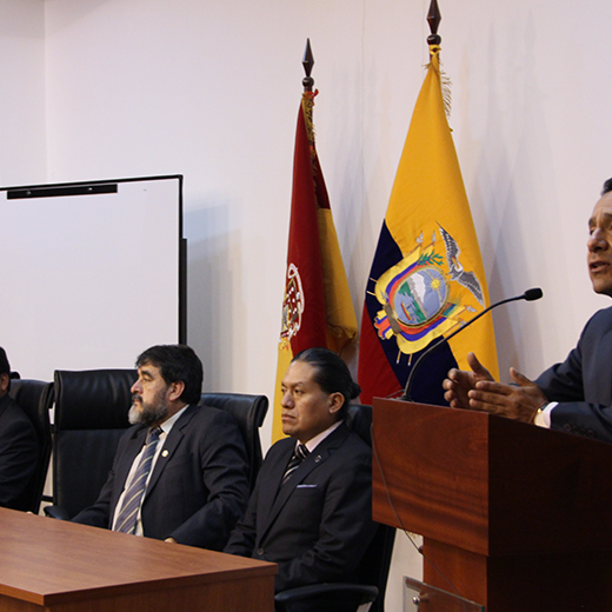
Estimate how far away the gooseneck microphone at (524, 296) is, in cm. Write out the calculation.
Opposite edges: (398, 398), (538, 288)
Physical size parallel to the image plane ≈ 36.7 cm
Apparent size = √((538 - 398)² + (398 - 288)²) = 178 px
Focal length ≈ 970 px
Distance from the camera = focal length × physical size / apparent size = 970 × 36.7 / 178 = 200.0 cm
